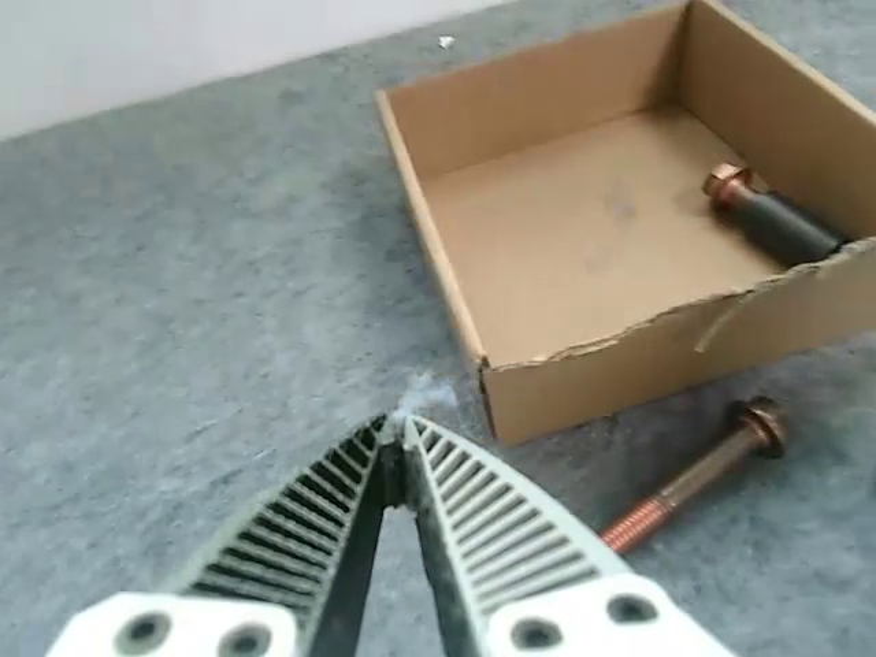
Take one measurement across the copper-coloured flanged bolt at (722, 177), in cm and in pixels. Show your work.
Actual span ~ 1.5 cm
Edge pixels: (713, 168), (738, 195)
Span in pixels = sqrt((738 - 713)**2 + (195 - 168)**2) = 37 px
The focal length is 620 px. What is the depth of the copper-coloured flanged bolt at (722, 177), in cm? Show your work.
Depth = focal length * actual span / span in pixels = 620 * 1.5 / 37 = 25.1 cm
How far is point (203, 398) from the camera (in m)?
0.251
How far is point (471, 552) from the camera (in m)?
0.090
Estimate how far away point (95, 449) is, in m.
0.246
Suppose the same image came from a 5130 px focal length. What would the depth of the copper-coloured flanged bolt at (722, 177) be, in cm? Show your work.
Depth = focal length * actual span / span in pixels = 5130 * 1.5 / 37 = 208.0 cm
